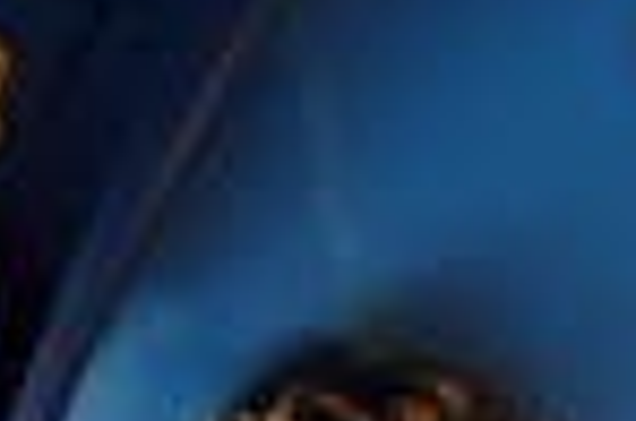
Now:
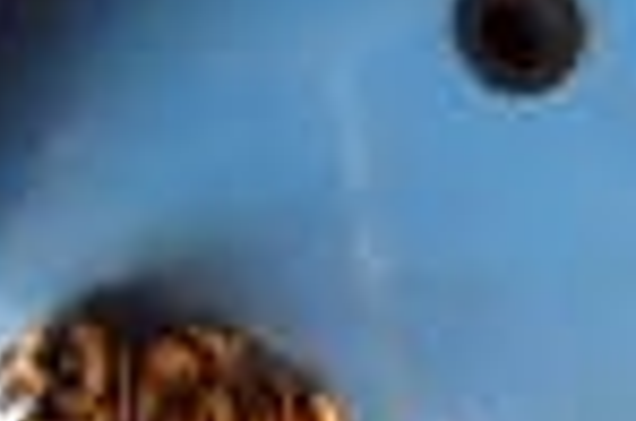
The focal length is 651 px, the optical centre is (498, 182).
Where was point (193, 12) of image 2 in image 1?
[406, 47]
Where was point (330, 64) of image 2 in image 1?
[543, 100]
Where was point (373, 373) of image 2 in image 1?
[578, 402]
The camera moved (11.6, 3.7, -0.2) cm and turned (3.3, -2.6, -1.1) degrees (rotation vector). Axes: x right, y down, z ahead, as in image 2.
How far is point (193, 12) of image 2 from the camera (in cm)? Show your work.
Match in image 1: (406, 47)
Lens distortion: too large to triangulate
Estimated depth ≈ 28.1 cm
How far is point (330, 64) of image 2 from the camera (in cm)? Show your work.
Match in image 1: (543, 100)
Lens distortion: small
Without the rotation = (543, 100) rotated by (-3.3, 2.6, 1.1) degrees = (574, 139)
Shift in x = 574 - 330 = 244 px
Pixels from centre = 574 - 498 = 76 px
Depth = (focal length · move right - pixels from centre · move ahead) / shift = (651 · 11.6 - 76 · (-0.2)) / 244 = (7551.6 - (-15.2)) / 244 = 7566.8 / 244 = 31.0 cm
